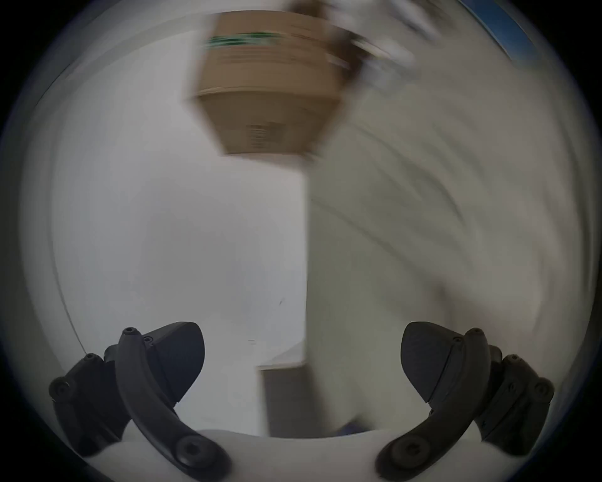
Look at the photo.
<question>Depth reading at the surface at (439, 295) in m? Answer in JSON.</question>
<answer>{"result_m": 0.244}</answer>
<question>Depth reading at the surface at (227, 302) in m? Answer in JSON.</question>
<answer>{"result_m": 1.030}</answer>
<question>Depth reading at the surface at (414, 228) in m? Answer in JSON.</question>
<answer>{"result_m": 0.312}</answer>
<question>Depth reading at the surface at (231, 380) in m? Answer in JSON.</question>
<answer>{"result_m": 1.081}</answer>
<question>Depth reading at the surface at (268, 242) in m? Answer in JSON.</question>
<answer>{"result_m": 1.056}</answer>
